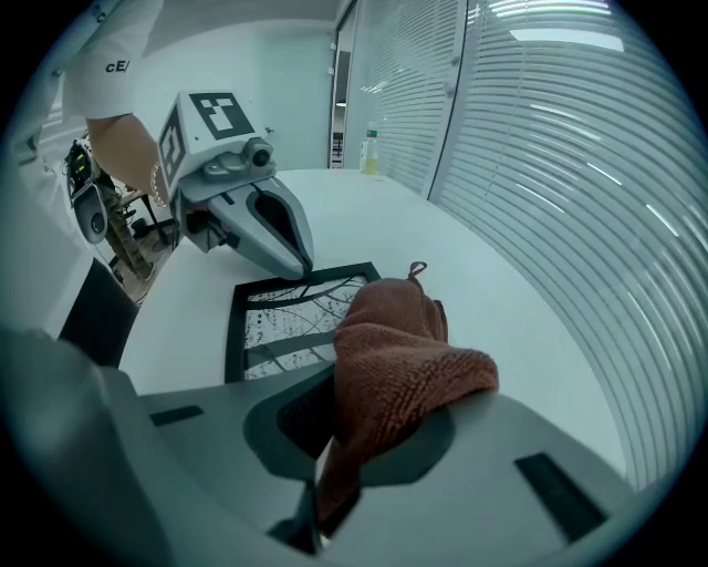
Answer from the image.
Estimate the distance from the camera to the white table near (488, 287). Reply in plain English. Estimated at 21.0 centimeters.
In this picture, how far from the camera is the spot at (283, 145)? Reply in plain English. Roughly 162.6 centimeters.
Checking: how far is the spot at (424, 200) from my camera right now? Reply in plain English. Maybe 46.1 centimeters.
